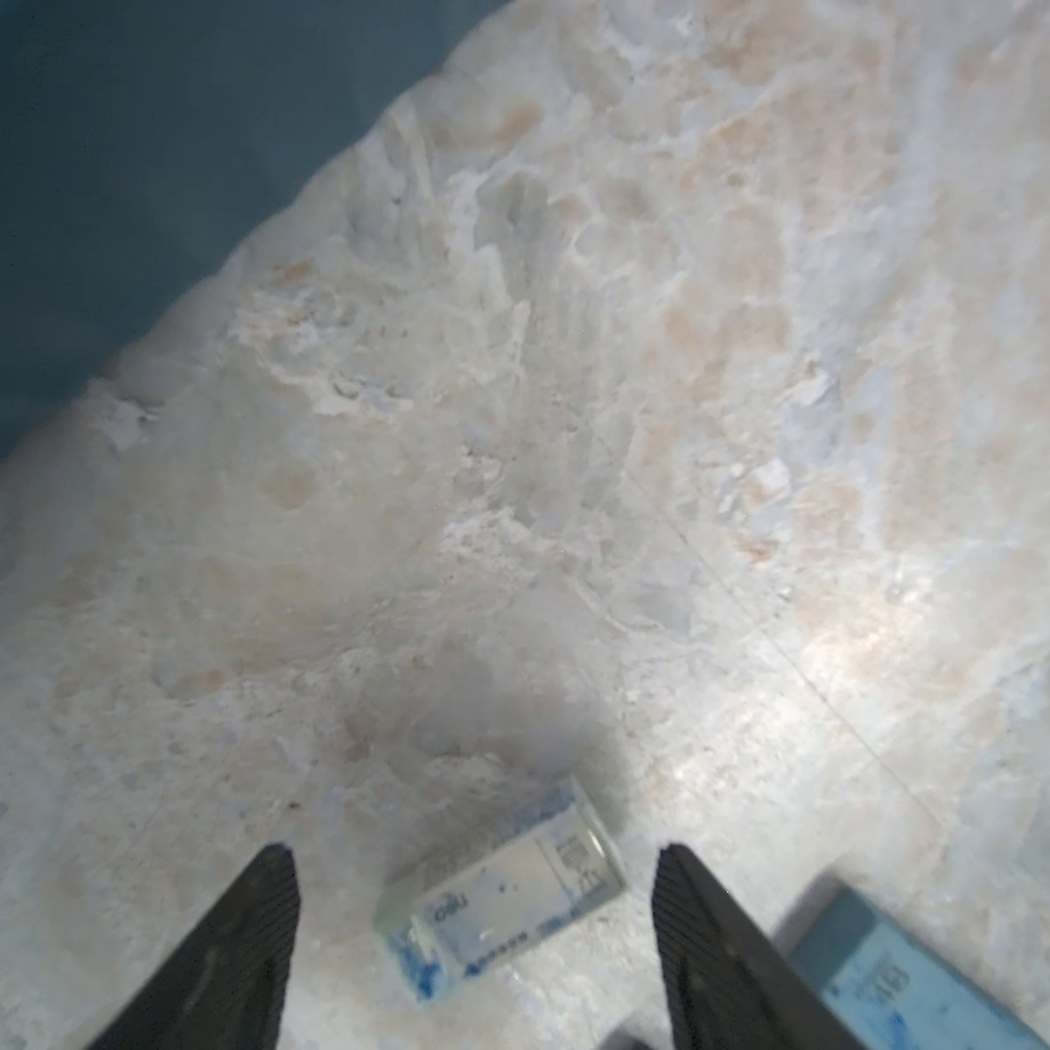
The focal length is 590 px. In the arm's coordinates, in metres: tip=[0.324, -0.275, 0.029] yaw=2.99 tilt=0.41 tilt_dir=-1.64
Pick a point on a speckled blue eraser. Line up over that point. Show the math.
Speckled blue eraser: at (534, 872)
Going straight down, the gripper lands at: (482, 821)
Gap right in the image ~ 0.009 m
Gap up in the image ~ -0.003 m
Image right, in the arm's axes = (cos(yaw), sin(yaw)) = (cos(2.99), sin(2.99)) = (-0.989, 0.151)
Image up, in the arm's axes = (-sin(yaw), cos(yaw)) = (-0.151, -0.989)
Move = gap right * image right + gap up * image up = 0.009 * (-0.989, 0.151) + (-0.003) * (-0.151, -0.989) = (-0.008, 0.004) m
Target = tip + move = (0.324, -0.275) + (-0.008, 0.004) = (0.316, -0.271) m
Length of the move = sqrt((-0.008)**2 + 0.004**2) = 0.009 m
Lined up already (within 0.02 m)? 0.009 < 0.02, so yes
